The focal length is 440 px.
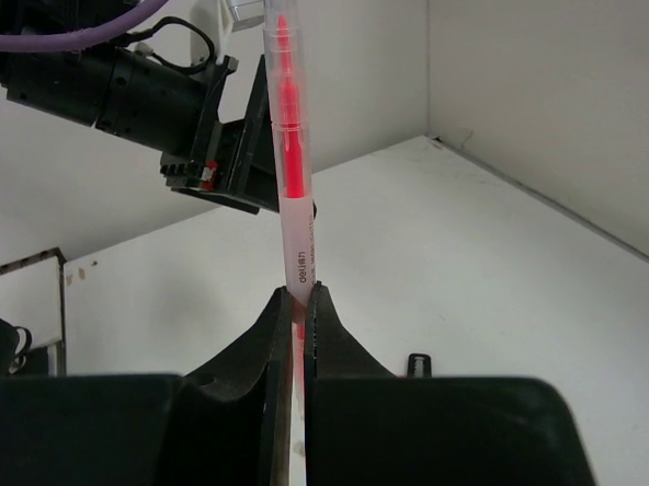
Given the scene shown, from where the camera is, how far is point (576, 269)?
1.813ft

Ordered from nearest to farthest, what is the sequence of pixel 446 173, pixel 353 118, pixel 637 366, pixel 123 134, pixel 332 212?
pixel 123 134 < pixel 637 366 < pixel 332 212 < pixel 446 173 < pixel 353 118

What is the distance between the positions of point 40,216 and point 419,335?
596 millimetres

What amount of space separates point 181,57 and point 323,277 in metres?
0.39

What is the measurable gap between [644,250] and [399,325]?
1.161 feet

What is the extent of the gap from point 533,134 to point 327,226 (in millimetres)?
353

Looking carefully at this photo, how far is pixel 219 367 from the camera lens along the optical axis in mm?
81

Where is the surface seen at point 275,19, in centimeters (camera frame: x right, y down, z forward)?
(-1.2, -5.3, 10.2)

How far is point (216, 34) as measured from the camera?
0.934 ft

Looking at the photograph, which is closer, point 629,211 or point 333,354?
point 333,354

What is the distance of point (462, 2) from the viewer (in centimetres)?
70.8

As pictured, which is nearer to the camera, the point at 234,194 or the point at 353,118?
the point at 234,194

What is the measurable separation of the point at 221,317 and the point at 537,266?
1.362ft

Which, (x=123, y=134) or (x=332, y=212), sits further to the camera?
(x=332, y=212)

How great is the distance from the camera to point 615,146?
0.56 metres

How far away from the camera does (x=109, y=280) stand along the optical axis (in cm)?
63.9

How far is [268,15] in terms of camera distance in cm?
10.3

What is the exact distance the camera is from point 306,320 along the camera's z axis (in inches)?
4.35

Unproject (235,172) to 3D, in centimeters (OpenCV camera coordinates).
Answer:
(-5.6, -4.4, 27.1)

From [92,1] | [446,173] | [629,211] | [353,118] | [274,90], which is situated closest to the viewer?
[274,90]

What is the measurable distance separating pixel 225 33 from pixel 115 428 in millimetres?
301

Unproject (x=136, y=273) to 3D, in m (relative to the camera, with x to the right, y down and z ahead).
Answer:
(-0.282, 0.045, 0.645)

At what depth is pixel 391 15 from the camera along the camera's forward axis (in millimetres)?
762
